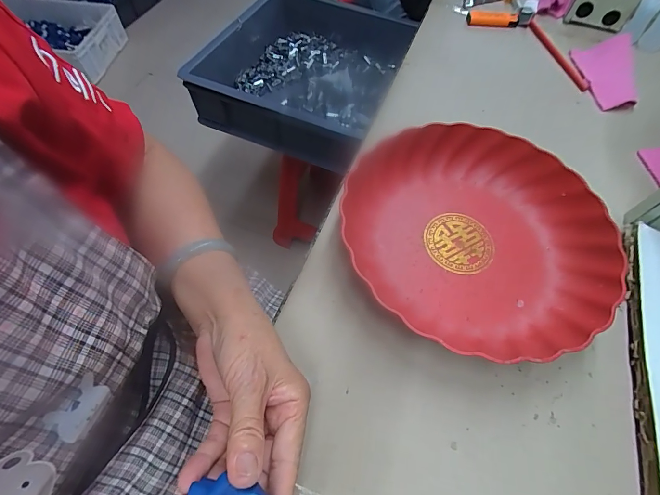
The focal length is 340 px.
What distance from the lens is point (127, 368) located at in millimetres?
235

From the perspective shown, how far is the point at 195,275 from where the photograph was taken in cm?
27.3

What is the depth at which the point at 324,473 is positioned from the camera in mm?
250

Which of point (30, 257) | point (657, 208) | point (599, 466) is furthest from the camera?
point (657, 208)

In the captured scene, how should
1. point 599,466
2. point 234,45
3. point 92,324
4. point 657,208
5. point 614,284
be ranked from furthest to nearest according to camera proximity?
point 234,45 → point 657,208 → point 614,284 → point 599,466 → point 92,324

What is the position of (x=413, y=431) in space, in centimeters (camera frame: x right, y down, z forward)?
(6.5, 14.3, 26.6)

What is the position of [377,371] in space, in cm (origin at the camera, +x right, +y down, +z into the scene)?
(3.9, 10.3, 28.5)

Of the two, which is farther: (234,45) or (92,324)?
(234,45)

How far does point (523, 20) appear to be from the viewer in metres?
0.56

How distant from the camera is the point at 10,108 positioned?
0.17m

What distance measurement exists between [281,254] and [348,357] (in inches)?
35.45

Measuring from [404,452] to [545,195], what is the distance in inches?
11.36

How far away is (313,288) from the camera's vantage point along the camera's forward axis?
320 mm

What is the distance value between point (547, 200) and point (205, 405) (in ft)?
1.32

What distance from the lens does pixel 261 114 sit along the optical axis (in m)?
0.66

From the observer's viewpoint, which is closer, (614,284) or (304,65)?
(614,284)

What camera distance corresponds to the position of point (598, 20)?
0.56 metres

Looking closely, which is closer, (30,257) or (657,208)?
(30,257)

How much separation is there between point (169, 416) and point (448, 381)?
24.1 cm

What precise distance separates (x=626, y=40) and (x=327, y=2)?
23.89 inches

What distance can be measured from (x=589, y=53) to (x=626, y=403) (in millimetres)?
503

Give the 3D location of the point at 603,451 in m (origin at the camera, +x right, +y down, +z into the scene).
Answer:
(0.211, 0.158, 0.264)

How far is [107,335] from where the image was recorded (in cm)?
21.3
